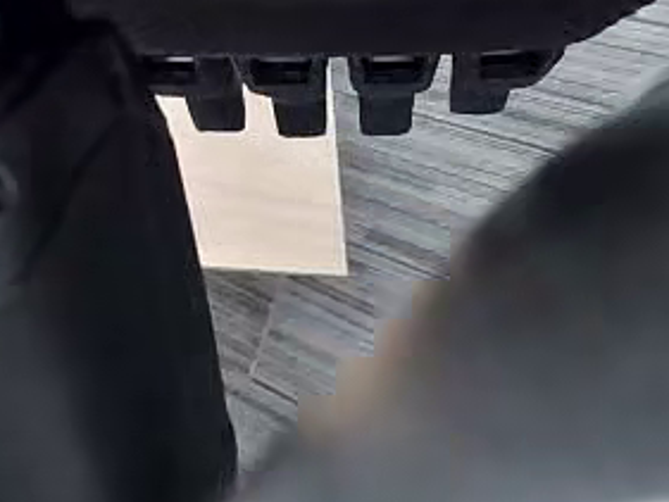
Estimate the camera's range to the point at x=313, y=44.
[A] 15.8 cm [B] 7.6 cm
[B] 7.6 cm
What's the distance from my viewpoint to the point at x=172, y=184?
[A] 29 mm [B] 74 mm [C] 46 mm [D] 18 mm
[B] 74 mm
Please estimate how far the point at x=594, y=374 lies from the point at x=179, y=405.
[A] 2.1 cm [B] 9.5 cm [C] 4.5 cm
[C] 4.5 cm
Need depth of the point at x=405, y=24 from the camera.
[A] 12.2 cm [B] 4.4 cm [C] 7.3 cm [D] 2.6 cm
[C] 7.3 cm
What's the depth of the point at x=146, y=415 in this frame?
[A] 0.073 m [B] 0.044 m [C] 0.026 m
[A] 0.073 m
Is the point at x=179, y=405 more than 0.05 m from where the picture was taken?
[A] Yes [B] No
[A] Yes
